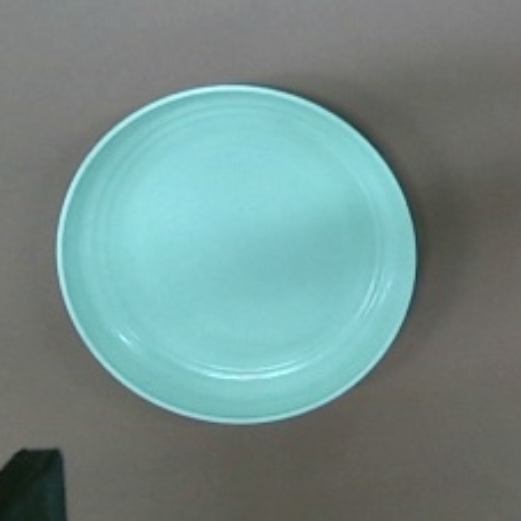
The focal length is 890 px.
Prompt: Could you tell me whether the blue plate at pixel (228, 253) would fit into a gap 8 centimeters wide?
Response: Nope.

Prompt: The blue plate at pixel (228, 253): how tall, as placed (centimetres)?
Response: I'd say 2.0 centimeters.

